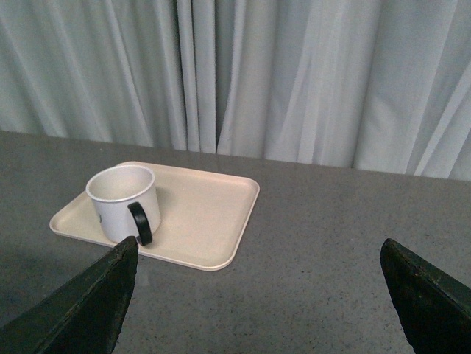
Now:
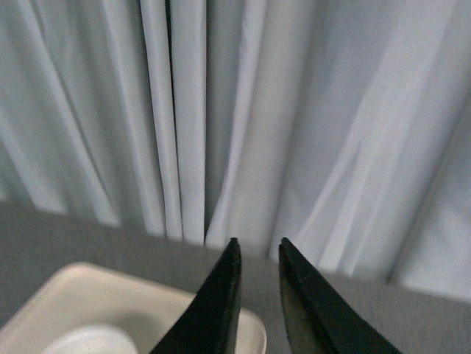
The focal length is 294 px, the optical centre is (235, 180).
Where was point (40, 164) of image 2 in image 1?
[99, 97]
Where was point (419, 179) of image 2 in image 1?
[358, 81]
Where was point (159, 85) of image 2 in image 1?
[186, 24]
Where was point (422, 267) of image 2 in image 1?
[368, 150]
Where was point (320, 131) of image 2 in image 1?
[288, 48]
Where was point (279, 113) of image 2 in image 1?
[263, 40]
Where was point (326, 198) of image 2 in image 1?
[296, 97]
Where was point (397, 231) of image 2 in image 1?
[349, 126]
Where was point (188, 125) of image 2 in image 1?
[204, 52]
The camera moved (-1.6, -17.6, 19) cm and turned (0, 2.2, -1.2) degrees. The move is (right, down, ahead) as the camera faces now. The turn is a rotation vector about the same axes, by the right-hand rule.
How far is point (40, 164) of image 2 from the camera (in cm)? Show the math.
Same point in image 1: (99, 97)
Lens distortion: small
With the camera's turn undone = (99, 97) rotated by (0, -2.2, 1.2) degrees = (87, 92)
Shift in y = 92 - 164 = -72 px
Pixels from centre = 92 - 180 = -88 px
Depth = (focal length * move down - pixels from centre * move ahead) / shift = (294 * (-17.6) - (-88) * 19) / (-72) = (-5174.4 - (-1672)) / (-72) = -3502.4 / (-72) = 48.6 cm
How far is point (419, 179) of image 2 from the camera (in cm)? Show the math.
Same point in image 1: (358, 81)
Lens distortion: small
With the camera's turn undone = (358, 81) rotated by (0, -2.2, 1.2) degrees = (347, 85)
Shift in y = 85 - 179 = -94 px
Pixels from centre = 85 - 180 = -95 px
Depth = (focal length * move down - pixels from centre * move ahead) / shift = (294 * (-17.6) - (-95) * 19) / (-94) = (-5174.4 - (-1805)) / (-94) = -3369.4 / (-94) = 35.8 cm
